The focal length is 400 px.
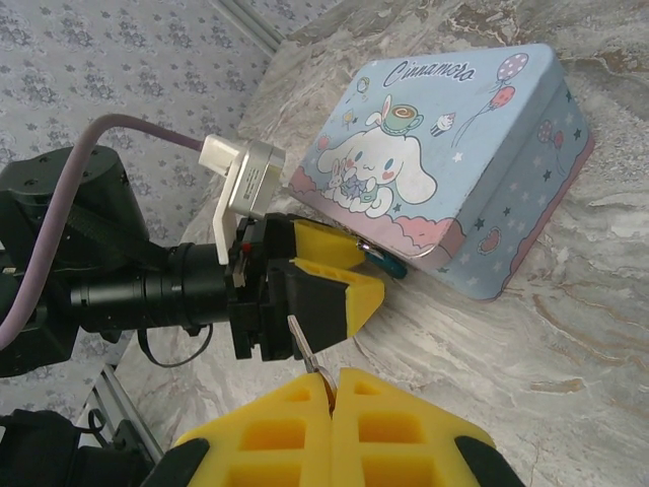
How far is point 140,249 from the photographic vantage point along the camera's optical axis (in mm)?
235

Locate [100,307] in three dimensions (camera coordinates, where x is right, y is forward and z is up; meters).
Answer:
(-0.142, 0.249, -0.040)

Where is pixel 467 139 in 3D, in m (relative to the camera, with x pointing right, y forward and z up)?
(0.074, 0.207, 0.055)

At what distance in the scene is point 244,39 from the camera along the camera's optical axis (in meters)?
0.84

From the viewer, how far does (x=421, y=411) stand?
2.82 inches

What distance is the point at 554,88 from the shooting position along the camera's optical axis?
7.75 inches

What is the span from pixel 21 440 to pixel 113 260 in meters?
0.27

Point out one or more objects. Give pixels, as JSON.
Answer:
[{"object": "key", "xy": [302, 348]}]

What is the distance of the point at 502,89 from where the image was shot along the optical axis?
0.20 m

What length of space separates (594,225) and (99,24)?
79.3 cm

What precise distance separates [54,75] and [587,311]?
30.90 inches

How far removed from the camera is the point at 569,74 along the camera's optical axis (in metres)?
0.27

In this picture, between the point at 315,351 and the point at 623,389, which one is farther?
the point at 315,351

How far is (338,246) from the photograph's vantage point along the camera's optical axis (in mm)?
314

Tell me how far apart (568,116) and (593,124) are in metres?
0.04

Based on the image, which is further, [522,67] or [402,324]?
[402,324]

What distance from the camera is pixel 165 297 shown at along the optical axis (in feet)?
0.82

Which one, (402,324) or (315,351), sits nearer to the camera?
(315,351)
